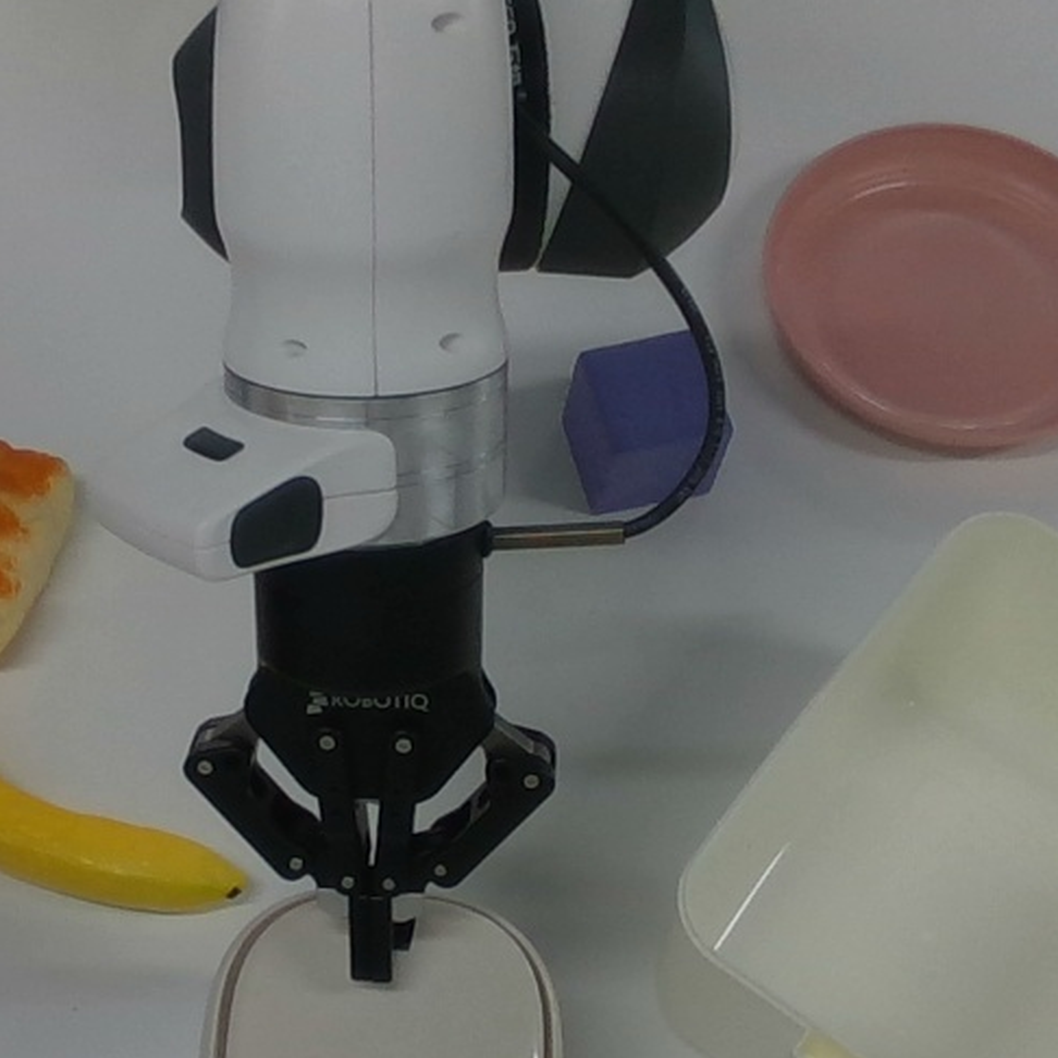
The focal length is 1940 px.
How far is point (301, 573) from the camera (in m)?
0.600
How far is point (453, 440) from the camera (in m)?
0.574
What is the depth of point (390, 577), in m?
0.593
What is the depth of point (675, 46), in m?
0.609
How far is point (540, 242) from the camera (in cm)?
64.3
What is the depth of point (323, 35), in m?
0.518
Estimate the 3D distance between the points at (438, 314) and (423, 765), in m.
0.162
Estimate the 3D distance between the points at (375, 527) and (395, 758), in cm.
9.7
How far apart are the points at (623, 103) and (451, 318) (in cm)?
10.7
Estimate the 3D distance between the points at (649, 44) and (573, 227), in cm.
6.1
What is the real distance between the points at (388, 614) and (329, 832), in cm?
9.5
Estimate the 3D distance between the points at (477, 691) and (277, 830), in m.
0.087
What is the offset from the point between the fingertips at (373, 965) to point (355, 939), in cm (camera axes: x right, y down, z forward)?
-0.6, -1.2, -1.7
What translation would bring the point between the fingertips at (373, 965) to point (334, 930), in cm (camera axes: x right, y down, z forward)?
-1.4, -1.4, -1.3
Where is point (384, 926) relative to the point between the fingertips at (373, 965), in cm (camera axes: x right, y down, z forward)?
0.3, -1.7, -2.1
